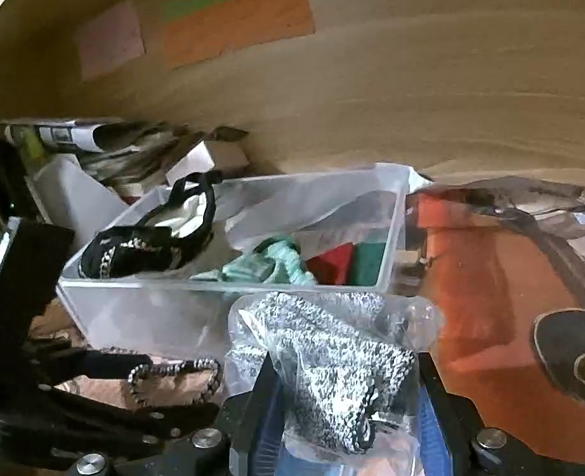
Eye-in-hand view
Q1. nearer the camera? the spot at (253, 446) or the spot at (148, 173)
A1. It's the spot at (253, 446).

Q2. does the spot at (378, 121) sit closer to the lens than the spot at (136, 242) does
Return a boolean.
A2. False

Q3. What is the Euclidean distance between the spot at (148, 173) and the spot at (253, 446)? Roughly is fine.
A3. About 408 millimetres.

Q4. What is the Euclidean distance between the spot at (106, 136) and the spot at (378, 121)? Roughly is fine.
A4. The distance is about 308 millimetres.

Q5. distance camera the spot at (106, 136)
Roughly is fine.
A5. The camera is 415 millimetres from the spot at (106, 136).

Q6. Tell me the distance from the camera to the spot at (137, 182). Roughly is fine.
A6. Roughly 425 millimetres.

Q7. how far the spot at (136, 242) from the spot at (137, 182)
Roughly is fine.
A7. Roughly 212 millimetres.

Q8. Depth reading at the spot at (159, 26)? Roughly is fine.
A8. It's 426 millimetres away.

